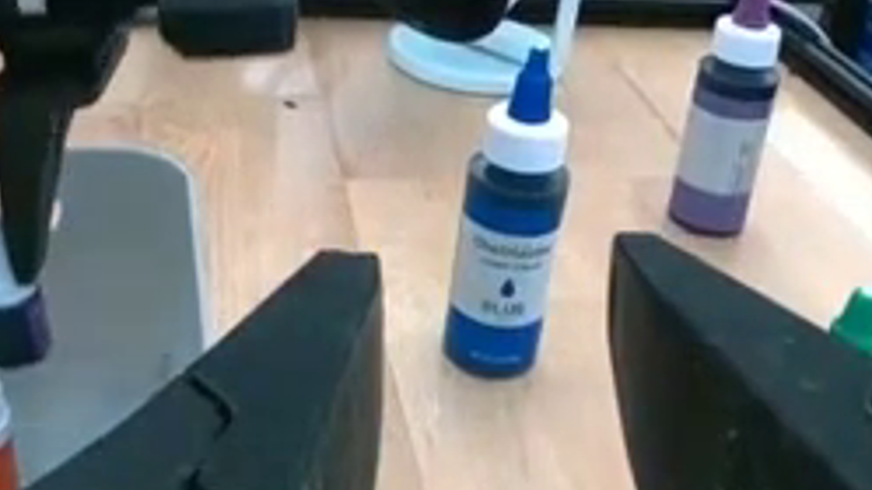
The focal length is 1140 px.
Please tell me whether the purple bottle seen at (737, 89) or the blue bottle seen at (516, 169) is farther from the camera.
The purple bottle, I'd say.
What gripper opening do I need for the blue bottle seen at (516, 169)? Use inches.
About 1.2 in.
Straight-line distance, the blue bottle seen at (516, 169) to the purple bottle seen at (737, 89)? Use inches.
5.7 in
